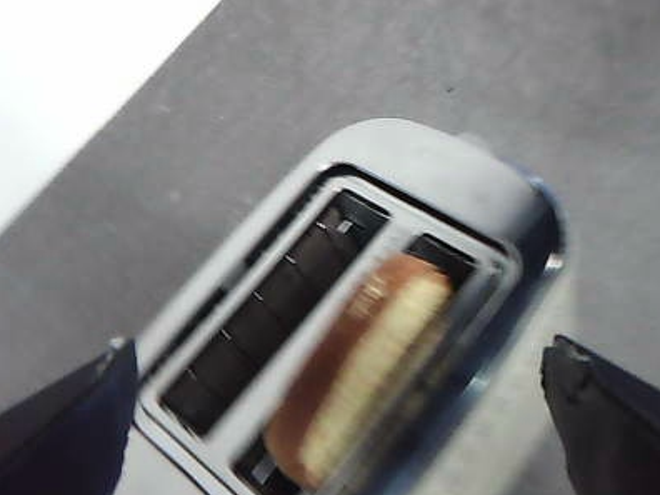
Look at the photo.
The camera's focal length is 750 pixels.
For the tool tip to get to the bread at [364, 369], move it 0.009 m to the right, 0.099 m down and 0.154 m forward.
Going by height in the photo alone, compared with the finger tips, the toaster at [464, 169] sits higher.
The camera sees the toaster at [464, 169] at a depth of 0.377 m.
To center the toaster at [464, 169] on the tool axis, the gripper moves 0.061 m to the right and 0.041 m down.
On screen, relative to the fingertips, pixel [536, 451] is lower.
